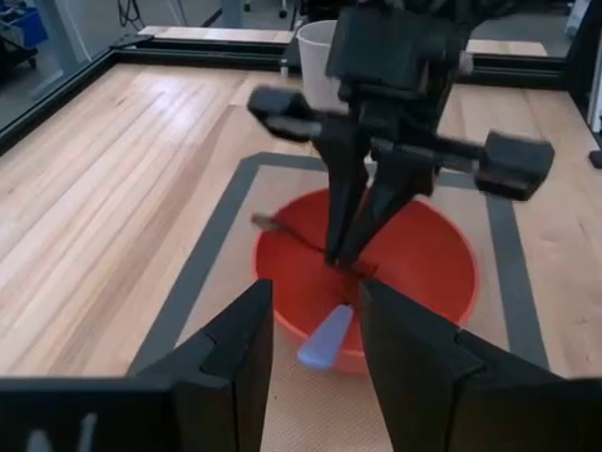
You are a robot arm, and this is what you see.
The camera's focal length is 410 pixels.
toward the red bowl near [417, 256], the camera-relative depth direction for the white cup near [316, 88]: closer
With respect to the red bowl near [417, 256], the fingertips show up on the left side of the frame.
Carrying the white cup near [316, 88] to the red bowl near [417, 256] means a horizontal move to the right in the frame.
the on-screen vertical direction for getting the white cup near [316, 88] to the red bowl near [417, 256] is down
